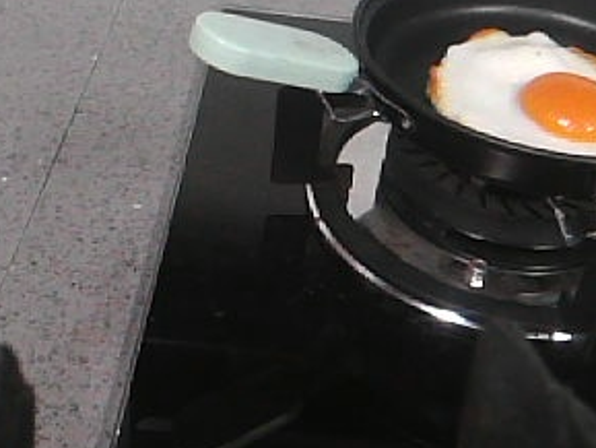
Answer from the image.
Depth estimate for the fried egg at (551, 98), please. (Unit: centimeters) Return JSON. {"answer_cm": 40.4}
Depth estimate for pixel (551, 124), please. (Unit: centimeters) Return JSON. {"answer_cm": 39.3}
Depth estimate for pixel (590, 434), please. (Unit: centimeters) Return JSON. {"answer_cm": 9.7}
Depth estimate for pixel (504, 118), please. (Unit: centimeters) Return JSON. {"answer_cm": 39.4}
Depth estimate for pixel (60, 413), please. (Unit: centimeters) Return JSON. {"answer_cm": 35.9}
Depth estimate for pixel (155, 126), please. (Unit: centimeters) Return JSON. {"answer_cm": 50.6}
